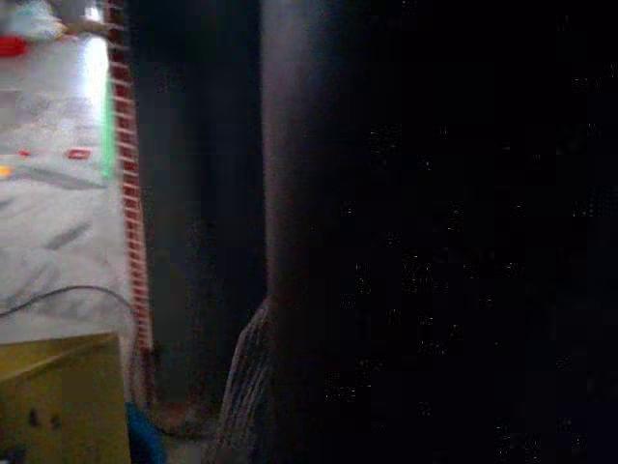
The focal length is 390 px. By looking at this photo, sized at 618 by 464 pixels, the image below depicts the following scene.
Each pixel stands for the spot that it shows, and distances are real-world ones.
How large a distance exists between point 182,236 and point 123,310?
587 mm

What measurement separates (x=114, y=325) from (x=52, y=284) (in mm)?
242

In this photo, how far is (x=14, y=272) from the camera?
107.7 centimetres

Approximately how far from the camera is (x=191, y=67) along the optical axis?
1.348 feet

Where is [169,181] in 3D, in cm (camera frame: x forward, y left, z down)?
(49.9, 18.0, -5.8)

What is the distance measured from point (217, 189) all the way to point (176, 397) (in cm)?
54.8

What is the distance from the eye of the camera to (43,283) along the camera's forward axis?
1.06 meters

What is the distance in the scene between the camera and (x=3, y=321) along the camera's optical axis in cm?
96.1

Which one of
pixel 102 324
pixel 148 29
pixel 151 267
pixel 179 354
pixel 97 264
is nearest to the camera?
pixel 148 29

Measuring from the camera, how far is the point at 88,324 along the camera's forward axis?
3.200 feet

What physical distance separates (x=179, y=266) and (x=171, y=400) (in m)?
0.40

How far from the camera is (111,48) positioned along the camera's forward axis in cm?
40.4

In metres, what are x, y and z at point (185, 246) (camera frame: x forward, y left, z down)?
(0.566, 0.181, 0.028)

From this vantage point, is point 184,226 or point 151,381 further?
point 151,381

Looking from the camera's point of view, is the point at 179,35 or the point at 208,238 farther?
the point at 208,238

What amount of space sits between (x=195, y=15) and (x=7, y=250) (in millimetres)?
1106

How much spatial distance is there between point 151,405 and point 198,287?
39.7 centimetres

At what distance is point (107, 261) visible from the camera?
1.14 m

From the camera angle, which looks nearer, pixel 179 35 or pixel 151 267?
pixel 179 35

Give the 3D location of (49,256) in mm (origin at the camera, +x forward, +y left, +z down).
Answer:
(1134, 760, 87)

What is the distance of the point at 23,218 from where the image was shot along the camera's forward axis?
4.070 feet

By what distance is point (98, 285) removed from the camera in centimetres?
107.1

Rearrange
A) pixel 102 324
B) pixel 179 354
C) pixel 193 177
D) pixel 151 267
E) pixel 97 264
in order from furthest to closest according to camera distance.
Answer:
pixel 97 264, pixel 102 324, pixel 179 354, pixel 151 267, pixel 193 177
